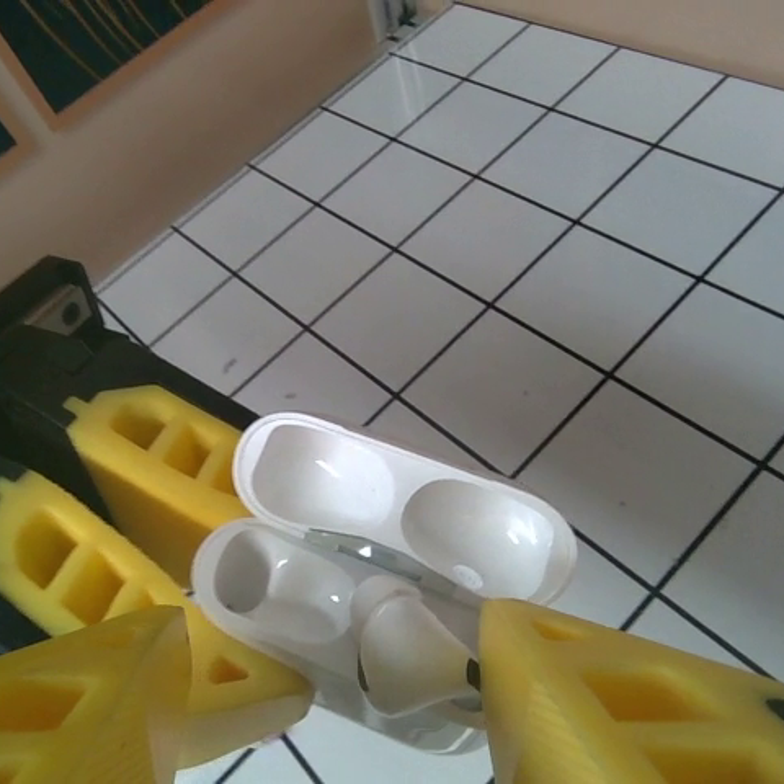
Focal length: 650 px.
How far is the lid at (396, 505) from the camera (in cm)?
10.9
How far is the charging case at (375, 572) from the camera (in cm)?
11.0
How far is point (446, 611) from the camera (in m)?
0.107
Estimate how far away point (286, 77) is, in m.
0.711
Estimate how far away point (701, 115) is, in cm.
51.7
